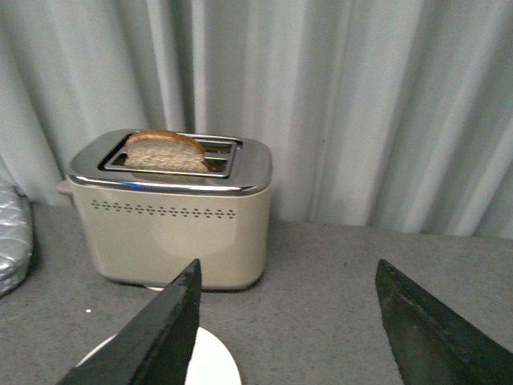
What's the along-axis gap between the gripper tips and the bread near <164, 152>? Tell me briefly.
About 27.6 cm along the axis.
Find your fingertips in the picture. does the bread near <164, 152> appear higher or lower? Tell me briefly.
The bread near <164, 152> is higher in the picture.
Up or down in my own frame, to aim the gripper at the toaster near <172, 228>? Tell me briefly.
The gripper should go down.
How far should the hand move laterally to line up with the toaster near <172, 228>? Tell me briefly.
For the toaster near <172, 228>: 11.1 cm to the left.
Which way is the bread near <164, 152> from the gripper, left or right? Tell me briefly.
Pretty sure it's left.
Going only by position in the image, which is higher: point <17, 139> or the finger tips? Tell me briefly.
Point <17, 139> is higher in the image.
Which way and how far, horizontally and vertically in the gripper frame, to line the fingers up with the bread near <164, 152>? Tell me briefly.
Shift 11.8 cm to the left and 7.4 cm down.
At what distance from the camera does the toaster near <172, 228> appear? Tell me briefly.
Roughly 38.8 cm from the viewpoint.
